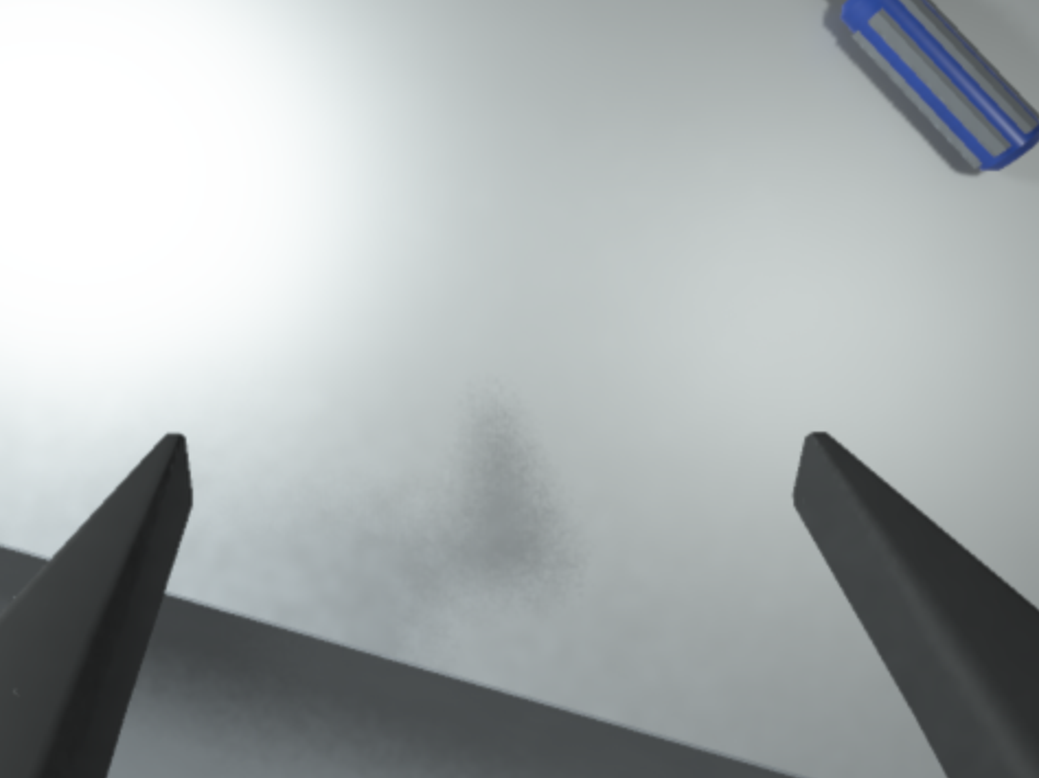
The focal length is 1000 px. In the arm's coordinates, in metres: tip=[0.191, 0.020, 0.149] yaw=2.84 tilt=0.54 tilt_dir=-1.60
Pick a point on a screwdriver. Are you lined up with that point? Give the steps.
Screwdriver: pixel (902, 29)
Spot straight below the gripper: (536, 393)
Gap right in the image ~ 0.118 m
Gap up in the image ~ 0.119 m
Image right, in the arm's axes = (cos(yaw), sin(yaw)) = (cos(2.84), sin(2.84)) = (-0.955, 0.297)
Image up, in the arm's axes = (-sin(yaw), cos(yaw)) = (-0.297, -0.955)
Move = gap right * image right + gap up * image up = 0.118 * (-0.955, 0.297) + 0.119 * (-0.297, -0.955) = (-0.148, -0.079) m
New position = tip + move = (0.191, 0.020) + (-0.148, -0.079) = (0.043, -0.059) m
Distance to move = sqrt((-0.148)**2 + (-0.079)**2) = 0.168 m
Lined up (within 0.02 m)? 0.168 >= 0.02, so no
